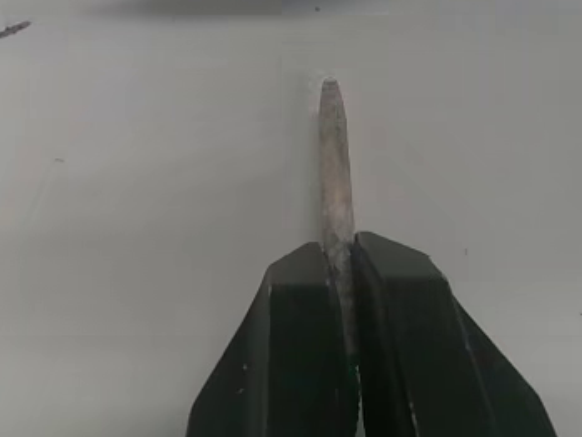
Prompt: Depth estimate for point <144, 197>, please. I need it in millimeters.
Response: 117 millimeters

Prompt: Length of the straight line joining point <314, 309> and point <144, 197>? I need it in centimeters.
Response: 5.4 centimeters

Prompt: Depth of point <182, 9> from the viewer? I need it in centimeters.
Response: 14.2 centimeters

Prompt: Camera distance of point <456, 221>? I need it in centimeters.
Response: 11.0 centimeters

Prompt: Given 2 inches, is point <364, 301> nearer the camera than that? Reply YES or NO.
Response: NO

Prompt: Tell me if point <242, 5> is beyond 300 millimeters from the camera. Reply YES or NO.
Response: NO

